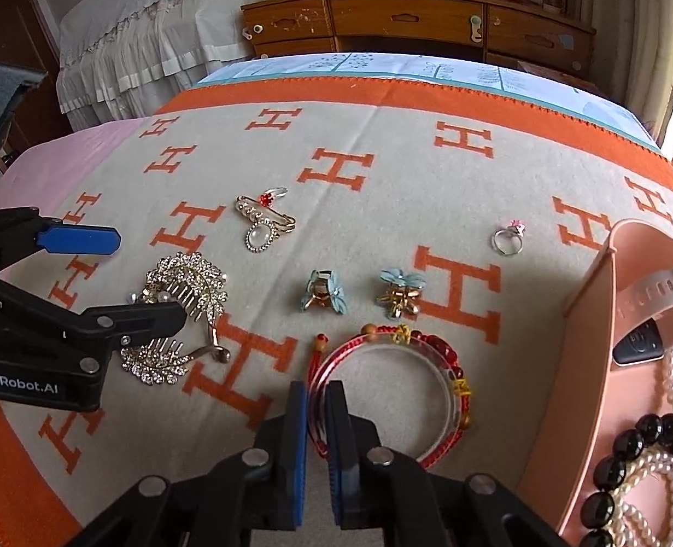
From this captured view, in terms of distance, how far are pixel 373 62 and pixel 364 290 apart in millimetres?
371

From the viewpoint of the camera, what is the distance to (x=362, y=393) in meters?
0.129

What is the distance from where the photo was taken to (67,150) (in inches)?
31.82

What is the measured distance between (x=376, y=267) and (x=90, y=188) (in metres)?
0.331

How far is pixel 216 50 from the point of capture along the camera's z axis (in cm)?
103.8

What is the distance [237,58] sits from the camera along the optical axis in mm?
1114

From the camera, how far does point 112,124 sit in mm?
817

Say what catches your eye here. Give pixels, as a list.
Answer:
- red bangle (390,391)

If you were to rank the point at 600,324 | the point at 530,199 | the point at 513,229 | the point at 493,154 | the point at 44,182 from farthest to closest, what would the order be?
the point at 44,182 > the point at 493,154 > the point at 530,199 > the point at 513,229 > the point at 600,324

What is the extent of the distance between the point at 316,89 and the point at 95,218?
0.863 feet

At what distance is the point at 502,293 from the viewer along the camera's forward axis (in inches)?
5.91

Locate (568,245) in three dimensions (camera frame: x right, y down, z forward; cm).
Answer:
(13.7, -2.0, 16.3)

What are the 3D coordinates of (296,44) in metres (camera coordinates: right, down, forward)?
(-0.127, -0.840, 1.004)

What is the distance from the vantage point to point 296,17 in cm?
91.6

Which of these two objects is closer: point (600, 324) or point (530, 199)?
point (600, 324)

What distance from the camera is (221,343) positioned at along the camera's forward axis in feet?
0.497

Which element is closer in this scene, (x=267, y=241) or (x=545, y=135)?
(x=267, y=241)

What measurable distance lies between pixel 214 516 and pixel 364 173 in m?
0.208
